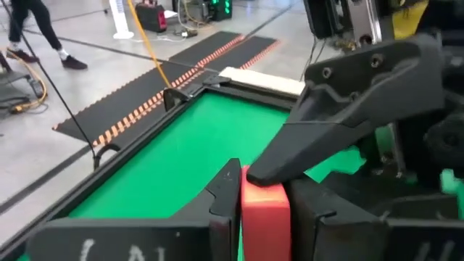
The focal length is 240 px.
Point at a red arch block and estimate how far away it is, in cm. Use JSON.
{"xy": [266, 233], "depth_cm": 7.3}
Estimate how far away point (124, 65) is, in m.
2.954
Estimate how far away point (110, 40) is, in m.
3.579
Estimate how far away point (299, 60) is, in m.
3.127
